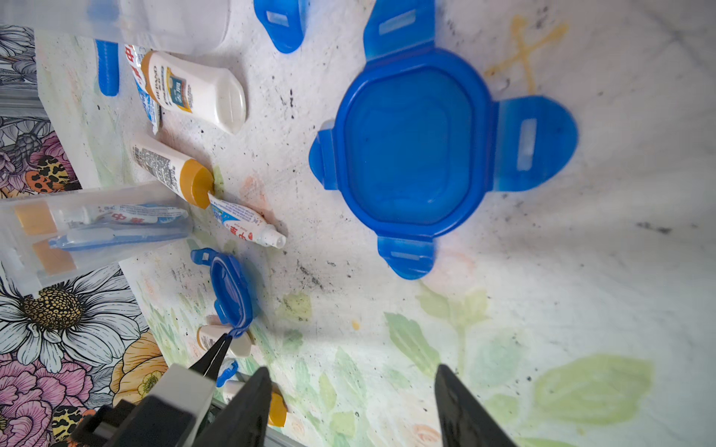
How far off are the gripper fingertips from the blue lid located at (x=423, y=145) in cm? 10.2 centimeters.
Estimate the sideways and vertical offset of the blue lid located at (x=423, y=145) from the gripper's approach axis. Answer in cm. Right 3.5 centimeters / up 6.9 centimeters.
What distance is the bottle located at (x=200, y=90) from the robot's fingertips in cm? 19.7 centimeters.
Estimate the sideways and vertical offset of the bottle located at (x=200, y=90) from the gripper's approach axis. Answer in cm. Left 10.8 centimeters / up 9.3 centimeters.
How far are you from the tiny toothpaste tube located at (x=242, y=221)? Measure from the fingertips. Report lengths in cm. 17.1 centimeters.
